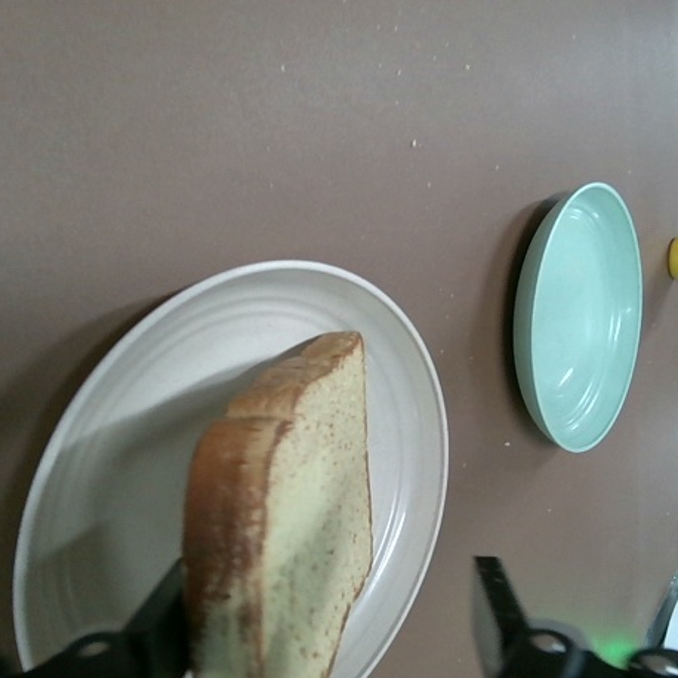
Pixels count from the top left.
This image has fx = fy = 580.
* **the plate @ <99, 529> forward offset from the jaw tips along the tool axis:** 1.9 cm
* **side offset from the fingertips to the plate @ <99, 529>:** left 7.9 cm
* **the plate @ <99, 529> up/down from approach axis (gripper frame):** up 0.7 cm
